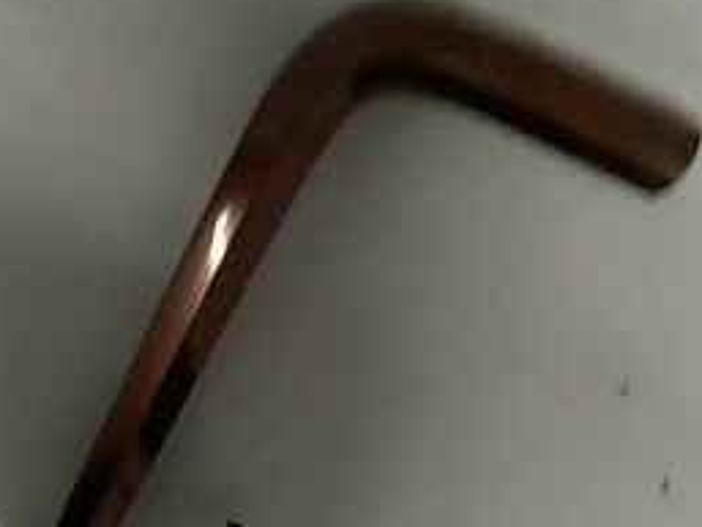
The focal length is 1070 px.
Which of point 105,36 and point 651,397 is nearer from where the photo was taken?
point 105,36

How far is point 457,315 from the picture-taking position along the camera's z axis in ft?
0.426

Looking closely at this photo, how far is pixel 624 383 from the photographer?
134 mm

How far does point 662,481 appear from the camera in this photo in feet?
0.465

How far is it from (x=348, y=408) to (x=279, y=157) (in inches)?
1.45

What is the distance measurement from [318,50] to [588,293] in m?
0.042

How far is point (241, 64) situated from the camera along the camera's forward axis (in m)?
0.115

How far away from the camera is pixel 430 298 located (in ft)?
0.423

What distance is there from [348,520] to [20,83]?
0.072 meters

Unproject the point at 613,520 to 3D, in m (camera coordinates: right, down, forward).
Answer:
(0.034, 0.034, 0.145)

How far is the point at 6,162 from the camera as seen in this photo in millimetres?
121

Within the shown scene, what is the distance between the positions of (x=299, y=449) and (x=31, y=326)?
38 millimetres

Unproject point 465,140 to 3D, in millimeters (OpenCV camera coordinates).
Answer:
(11, -12, 119)

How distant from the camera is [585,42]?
114mm

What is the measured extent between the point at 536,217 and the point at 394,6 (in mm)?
28

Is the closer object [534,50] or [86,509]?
[534,50]

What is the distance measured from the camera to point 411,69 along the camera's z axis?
112 millimetres

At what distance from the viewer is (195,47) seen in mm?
114

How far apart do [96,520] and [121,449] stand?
1.4 centimetres

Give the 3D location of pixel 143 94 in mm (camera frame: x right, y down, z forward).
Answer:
(-22, -18, 117)
